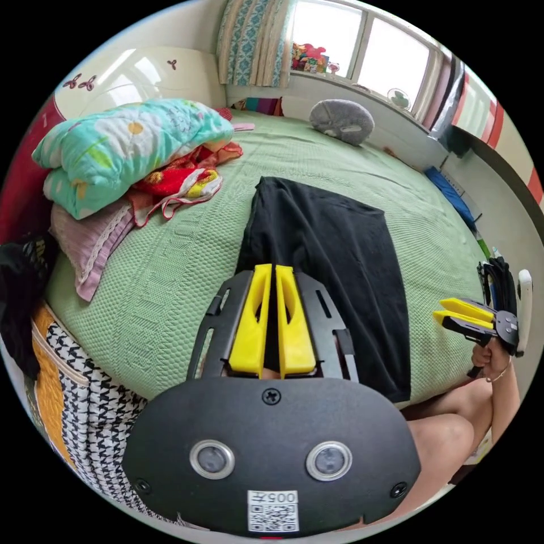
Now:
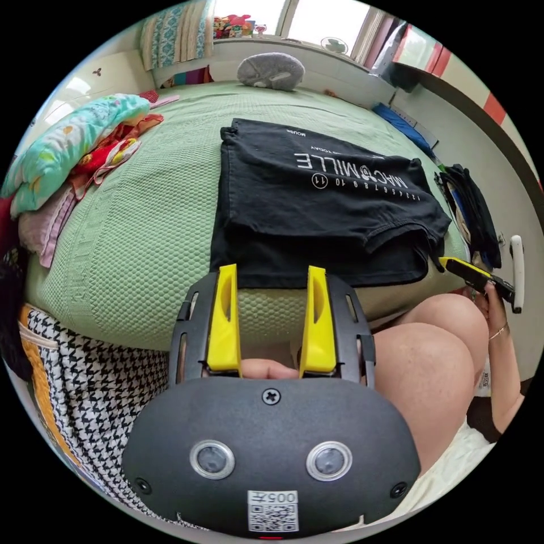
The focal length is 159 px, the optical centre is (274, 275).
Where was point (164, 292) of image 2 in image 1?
hidden
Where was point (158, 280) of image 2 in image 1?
hidden
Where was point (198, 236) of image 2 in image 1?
hidden
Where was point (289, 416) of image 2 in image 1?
on the gripper
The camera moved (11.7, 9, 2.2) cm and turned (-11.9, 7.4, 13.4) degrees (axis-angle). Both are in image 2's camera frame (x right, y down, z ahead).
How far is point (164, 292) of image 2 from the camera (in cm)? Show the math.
In image 1: hidden, so can't triangulate
Depth by eye ≈ 15.2 cm
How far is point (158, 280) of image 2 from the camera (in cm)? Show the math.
In image 1: hidden, so can't triangulate
Depth by eye ≈ 15.3 cm
